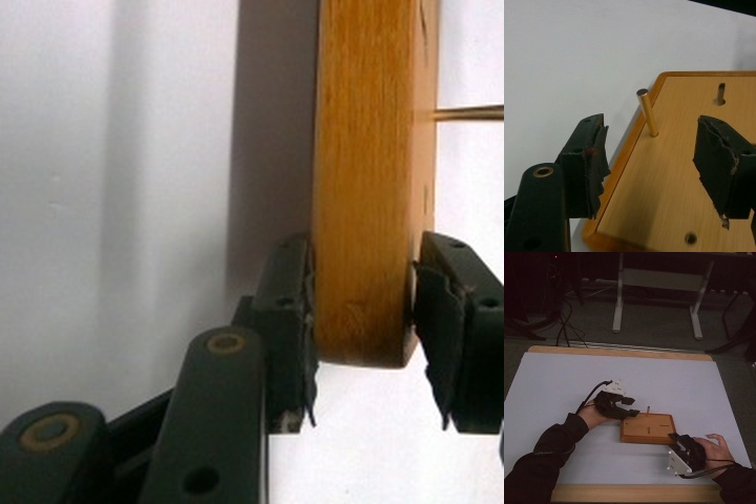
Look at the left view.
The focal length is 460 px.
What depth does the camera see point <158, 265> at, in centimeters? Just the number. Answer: 12.3
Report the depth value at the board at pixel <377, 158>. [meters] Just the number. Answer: 0.084
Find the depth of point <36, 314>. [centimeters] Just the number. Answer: 10.4
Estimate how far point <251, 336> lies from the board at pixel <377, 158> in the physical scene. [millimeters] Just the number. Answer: 41
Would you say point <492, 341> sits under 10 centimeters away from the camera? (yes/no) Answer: yes
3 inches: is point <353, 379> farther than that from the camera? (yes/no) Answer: yes
